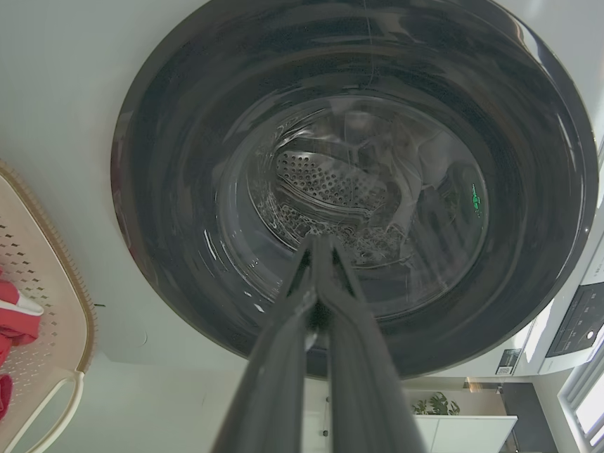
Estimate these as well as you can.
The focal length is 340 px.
Operator: dist pixel 484,88 to the basket @ 27,262? Write numbers in words.
Robot: fifty centimetres
Operator: Compared with the basket @ 27,262, is pixel 512,124 closer to the camera?
Robot: yes
Operator: camera to pixel 484,88 distance pls
Write numbers in words.
Robot: twenty-six centimetres
Operator: Which one's nearer, pixel 39,34 or pixel 31,361?
Robot: pixel 39,34
Operator: How far does pixel 554,242 lie from the point of view of this shot? Write numbers in words.
Robot: thirty-one centimetres
Operator: So how far away from us is pixel 378,45 in this picture? Write numbers in words.
Robot: twenty-six centimetres
Operator: How far do you reckon pixel 39,34 is from pixel 110,276? Write numbers in words.
Robot: thirty centimetres
